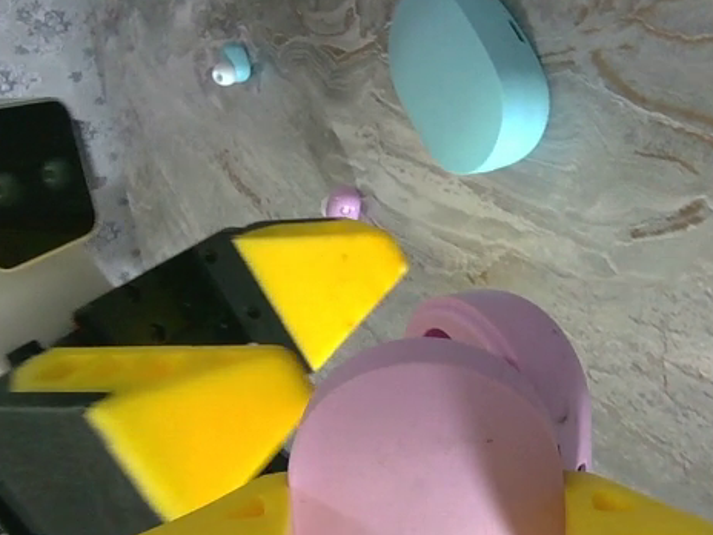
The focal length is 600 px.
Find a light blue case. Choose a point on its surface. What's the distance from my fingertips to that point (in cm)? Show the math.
Where the fingertips would meet: at (428, 509), depth ≈ 9.3 cm
Light blue case: at (469, 80), depth ≈ 16.6 cm
Forward = object depth - fingertip depth = 16.6 - 9.3 = 7.3 cm
Right of the fingertips ≈ 1.2 cm
Down from the fingertips ≈ -9.1 cm
Distance = sqrt(forward^2 + right^2 + down^2) = sqrt(7.3^2 + 1.2^2 + (-9.1)^2) = 11.7 cm
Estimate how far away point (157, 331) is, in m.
0.20
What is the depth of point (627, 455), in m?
0.19
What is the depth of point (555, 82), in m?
0.17
